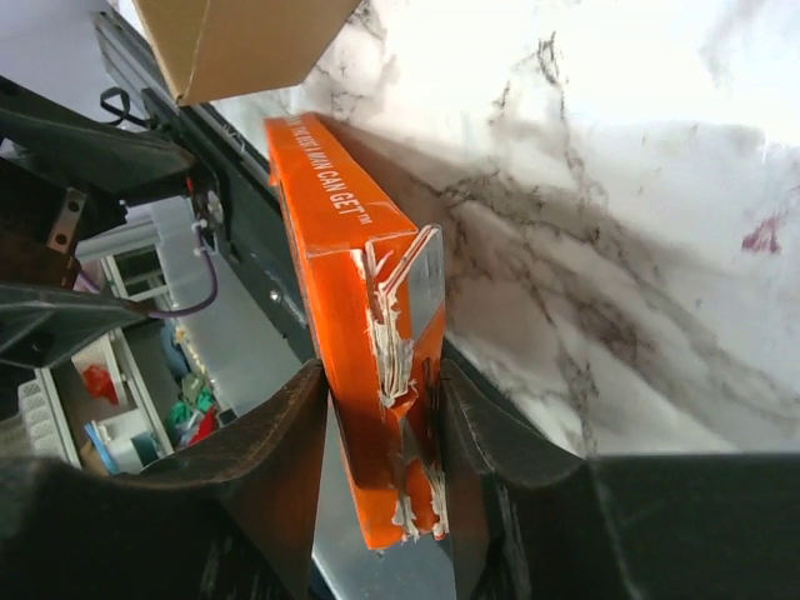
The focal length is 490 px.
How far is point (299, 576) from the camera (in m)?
0.098
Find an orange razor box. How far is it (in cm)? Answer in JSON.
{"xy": [370, 269], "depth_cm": 10.7}
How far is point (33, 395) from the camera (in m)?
2.220
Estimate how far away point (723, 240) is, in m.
0.113
